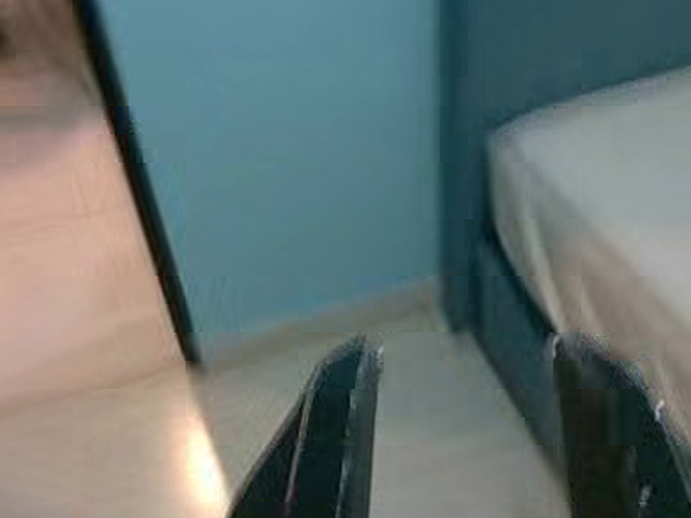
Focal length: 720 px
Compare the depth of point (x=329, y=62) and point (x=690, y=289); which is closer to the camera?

Point (x=690, y=289)

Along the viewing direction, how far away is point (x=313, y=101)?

96.6 centimeters

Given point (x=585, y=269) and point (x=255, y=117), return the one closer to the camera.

Point (x=585, y=269)

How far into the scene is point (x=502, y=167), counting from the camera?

90.9 centimeters

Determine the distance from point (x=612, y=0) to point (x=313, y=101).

40.9 centimeters

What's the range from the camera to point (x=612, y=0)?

89.0 centimeters

